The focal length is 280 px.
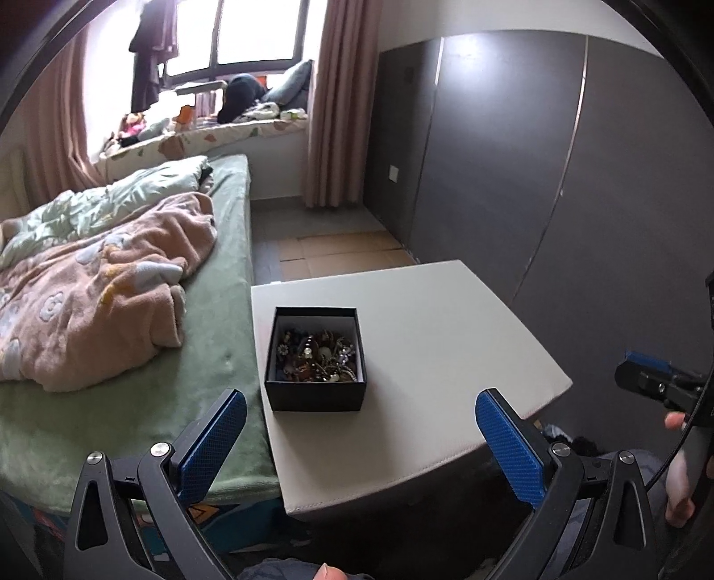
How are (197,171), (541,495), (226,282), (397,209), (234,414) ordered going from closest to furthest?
(541,495)
(234,414)
(226,282)
(197,171)
(397,209)

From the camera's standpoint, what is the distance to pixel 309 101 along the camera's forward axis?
1.29 metres

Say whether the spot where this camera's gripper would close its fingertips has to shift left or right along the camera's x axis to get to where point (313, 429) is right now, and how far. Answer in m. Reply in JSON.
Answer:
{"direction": "left", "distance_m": 0.050}

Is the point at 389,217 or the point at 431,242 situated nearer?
the point at 431,242

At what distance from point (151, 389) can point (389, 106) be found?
1.72m

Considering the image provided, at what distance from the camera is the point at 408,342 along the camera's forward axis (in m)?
0.39

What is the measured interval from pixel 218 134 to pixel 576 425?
2.23 meters

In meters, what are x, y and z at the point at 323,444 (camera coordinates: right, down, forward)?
(-0.038, 0.142, 0.267)

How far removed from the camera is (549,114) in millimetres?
503

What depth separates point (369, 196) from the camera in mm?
1815

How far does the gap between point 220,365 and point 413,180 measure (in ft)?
4.23

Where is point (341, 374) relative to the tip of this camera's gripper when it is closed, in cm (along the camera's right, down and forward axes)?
(-2.1, 4.0, 18.5)

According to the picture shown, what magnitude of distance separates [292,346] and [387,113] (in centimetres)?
160.3

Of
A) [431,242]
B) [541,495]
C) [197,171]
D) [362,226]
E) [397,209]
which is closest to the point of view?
[541,495]

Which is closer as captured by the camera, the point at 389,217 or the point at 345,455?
the point at 345,455

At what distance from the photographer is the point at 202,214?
24.29 inches

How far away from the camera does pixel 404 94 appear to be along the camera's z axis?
44.54 inches

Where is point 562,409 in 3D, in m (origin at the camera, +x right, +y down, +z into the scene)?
(0.645, 0.315, 0.658)

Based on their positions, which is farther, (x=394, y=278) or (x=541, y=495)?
(x=394, y=278)

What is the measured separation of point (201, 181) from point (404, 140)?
1037 millimetres

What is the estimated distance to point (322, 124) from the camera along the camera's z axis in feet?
4.48

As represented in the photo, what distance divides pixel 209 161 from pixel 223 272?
122.7 centimetres

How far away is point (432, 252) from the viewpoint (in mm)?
1264

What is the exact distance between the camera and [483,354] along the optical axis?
0.39 m

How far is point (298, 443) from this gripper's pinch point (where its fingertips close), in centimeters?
18.3

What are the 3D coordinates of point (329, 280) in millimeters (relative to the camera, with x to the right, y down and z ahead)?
(-53, -52, 486)

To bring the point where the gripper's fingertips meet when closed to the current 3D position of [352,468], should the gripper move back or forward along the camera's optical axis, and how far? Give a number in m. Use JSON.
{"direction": "forward", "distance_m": 0.118}
